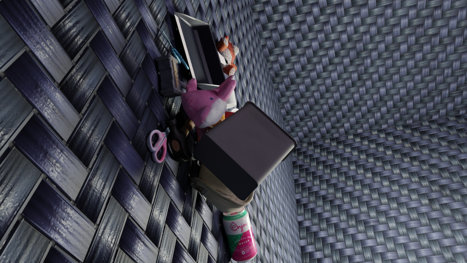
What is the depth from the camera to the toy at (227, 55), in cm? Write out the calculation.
Edges: (223, 36), (234, 74)
Real size across the view ≈ 16.8 cm
Apparent size = √((234 − 223)² + (74 − 36)²) = 40 px
Focal length ≈ 330 px
Depth = focal length × real size / apparent size = 330 × 16.8 / 40 = 138.6 cm
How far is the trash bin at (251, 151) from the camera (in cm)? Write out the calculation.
Edges: (270, 118), (214, 176)
Real size across the view ≈ 21.5 cm
Apparent size = √((270 − 214)² + (176 − 118)²) = 81 px
Depth = focal length × real size / apparent size = 330 × 21.5 / 81 = 87.6 cm
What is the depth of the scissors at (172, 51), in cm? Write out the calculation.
Edges: (159, 28), (188, 69)
Real size across the view ≈ 14.1 cm
Apparent size = √((188 − 159)² + (69 − 28)²) = 50 px
Depth = focal length × real size / apparent size = 330 × 14.1 / 50 = 93.1 cm
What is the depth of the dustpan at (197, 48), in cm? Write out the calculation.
Edges: (174, 12), (219, 84)
Real size across the view ≈ 28.2 cm
Apparent size = √((219 − 174)² + (84 − 12)²) = 85 px
Depth = focal length × real size / apparent size = 330 × 28.2 / 85 = 109.5 cm
